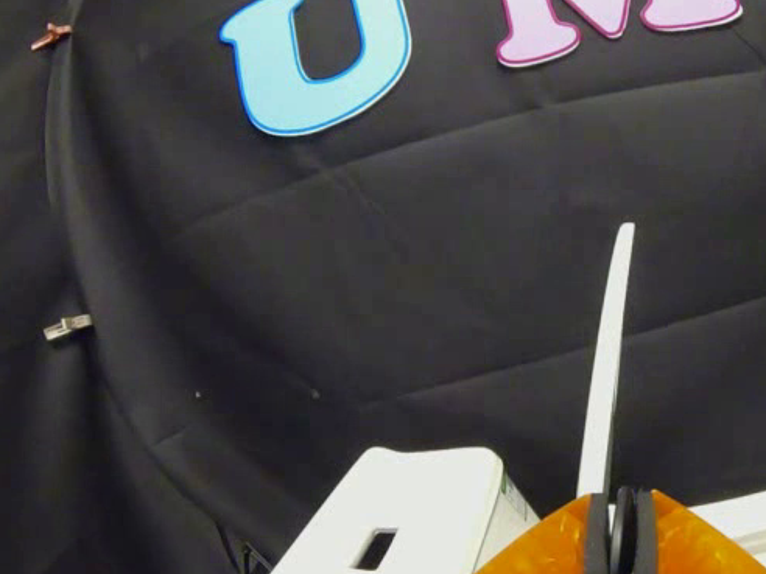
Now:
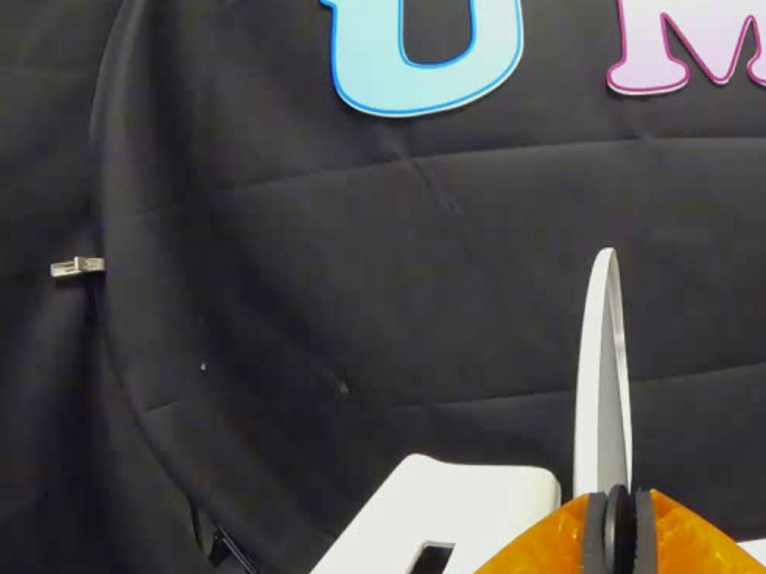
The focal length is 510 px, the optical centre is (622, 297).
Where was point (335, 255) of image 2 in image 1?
[283, 272]
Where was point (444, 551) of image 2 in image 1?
[388, 536]
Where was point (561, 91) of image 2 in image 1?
[456, 76]
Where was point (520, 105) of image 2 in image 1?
[419, 97]
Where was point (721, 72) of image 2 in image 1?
[613, 26]
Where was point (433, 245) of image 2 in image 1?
[366, 246]
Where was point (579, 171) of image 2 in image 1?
[487, 151]
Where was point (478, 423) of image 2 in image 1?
[441, 408]
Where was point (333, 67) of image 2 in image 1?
[244, 98]
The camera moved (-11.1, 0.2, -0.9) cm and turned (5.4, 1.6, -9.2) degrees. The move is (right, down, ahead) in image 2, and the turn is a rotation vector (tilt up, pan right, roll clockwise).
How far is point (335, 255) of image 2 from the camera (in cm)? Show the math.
Same point in image 1: (283, 272)
Lens distortion: too large to triangulate
Depth ≈ 65.3 cm
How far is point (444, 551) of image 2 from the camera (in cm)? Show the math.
Same point in image 1: (388, 536)
Lens distortion: too large to triangulate
Depth ≈ 36.5 cm
